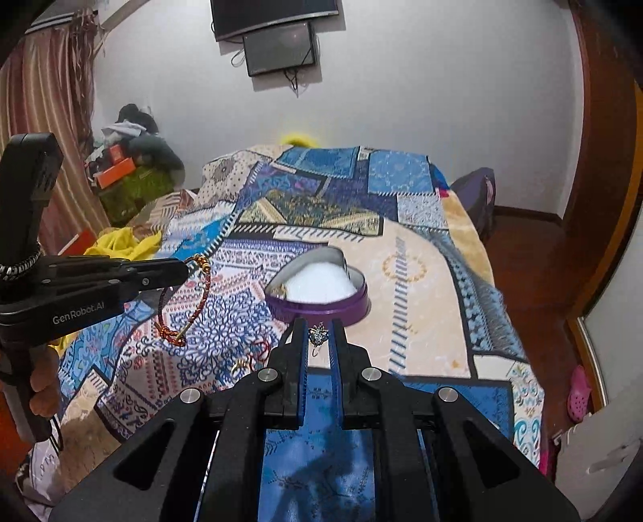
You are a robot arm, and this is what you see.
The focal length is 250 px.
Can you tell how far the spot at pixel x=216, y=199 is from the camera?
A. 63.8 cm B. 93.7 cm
A
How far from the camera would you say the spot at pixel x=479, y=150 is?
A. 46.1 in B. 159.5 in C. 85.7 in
A
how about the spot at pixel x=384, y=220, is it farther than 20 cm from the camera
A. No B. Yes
B
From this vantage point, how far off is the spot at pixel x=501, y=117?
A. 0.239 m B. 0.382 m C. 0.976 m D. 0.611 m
C
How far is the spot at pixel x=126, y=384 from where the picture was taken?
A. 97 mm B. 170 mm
B
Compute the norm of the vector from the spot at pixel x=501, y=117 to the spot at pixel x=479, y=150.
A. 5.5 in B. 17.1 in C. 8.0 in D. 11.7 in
D
